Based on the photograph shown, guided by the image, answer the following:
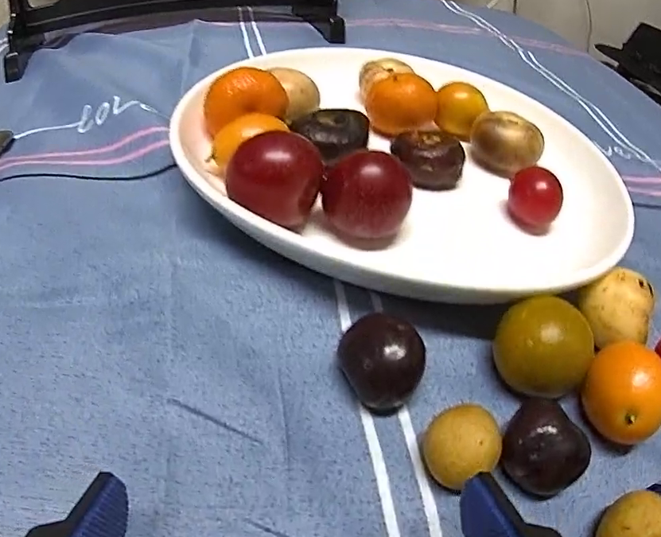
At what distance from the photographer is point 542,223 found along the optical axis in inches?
9.24

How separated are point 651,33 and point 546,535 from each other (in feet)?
4.79

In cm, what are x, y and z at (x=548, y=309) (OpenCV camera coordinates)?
(7.8, 1.2, 16.3)

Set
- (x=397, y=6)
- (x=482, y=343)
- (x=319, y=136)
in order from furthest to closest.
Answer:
1. (x=397, y=6)
2. (x=319, y=136)
3. (x=482, y=343)

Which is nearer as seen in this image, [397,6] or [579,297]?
[579,297]

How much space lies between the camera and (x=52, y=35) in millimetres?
463

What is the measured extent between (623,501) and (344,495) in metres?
0.10

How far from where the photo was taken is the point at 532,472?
0.441ft

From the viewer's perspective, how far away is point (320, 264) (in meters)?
0.18

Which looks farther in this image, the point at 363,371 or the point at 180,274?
the point at 180,274

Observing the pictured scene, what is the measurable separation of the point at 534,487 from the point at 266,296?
0.395ft

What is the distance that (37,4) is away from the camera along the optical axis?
35.58 inches

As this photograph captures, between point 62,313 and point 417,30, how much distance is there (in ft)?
1.66

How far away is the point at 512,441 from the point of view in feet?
0.46

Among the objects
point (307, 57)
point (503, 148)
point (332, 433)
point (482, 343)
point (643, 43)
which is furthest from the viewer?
point (643, 43)

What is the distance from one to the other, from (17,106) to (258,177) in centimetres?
28.0

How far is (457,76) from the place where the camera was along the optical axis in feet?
1.13

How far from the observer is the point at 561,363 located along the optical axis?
6.12 inches

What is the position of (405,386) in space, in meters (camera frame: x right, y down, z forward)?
(0.025, 0.037, 0.154)

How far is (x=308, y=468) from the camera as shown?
0.14m

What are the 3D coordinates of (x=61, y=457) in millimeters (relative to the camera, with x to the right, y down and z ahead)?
(-87, 59, 132)

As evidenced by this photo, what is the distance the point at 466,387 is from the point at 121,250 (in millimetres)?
156
